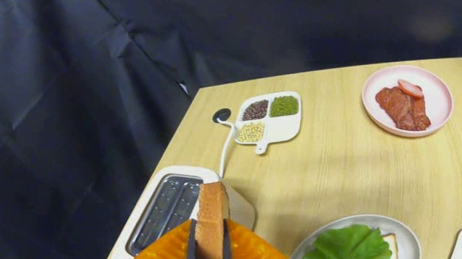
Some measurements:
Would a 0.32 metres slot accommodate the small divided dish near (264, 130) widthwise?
yes

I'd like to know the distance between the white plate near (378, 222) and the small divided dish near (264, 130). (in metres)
Close to 0.338 metres.

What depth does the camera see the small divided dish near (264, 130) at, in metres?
Roughly 0.539 metres.

